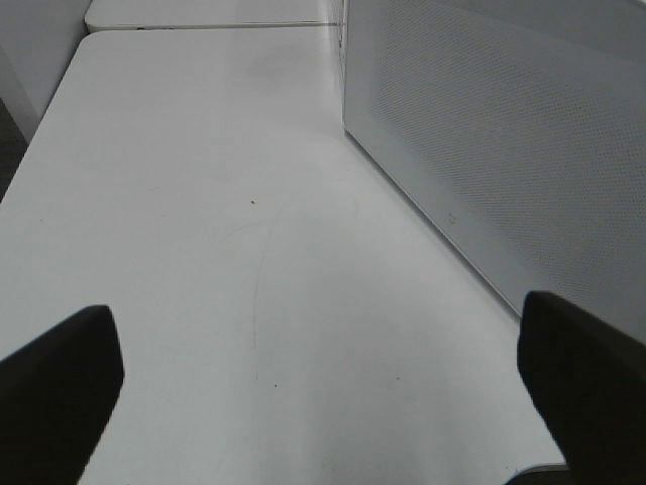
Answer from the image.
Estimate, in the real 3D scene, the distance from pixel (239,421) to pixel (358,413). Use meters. Just about 0.08 meters.
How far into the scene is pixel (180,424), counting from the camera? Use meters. About 0.35 meters from the camera.
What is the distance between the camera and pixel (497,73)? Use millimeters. The camera is 327 millimeters from pixel (497,73).
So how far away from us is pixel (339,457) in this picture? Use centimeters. 34 centimeters.
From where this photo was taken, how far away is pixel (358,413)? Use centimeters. 36 centimeters, roughly.
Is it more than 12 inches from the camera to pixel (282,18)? Yes.
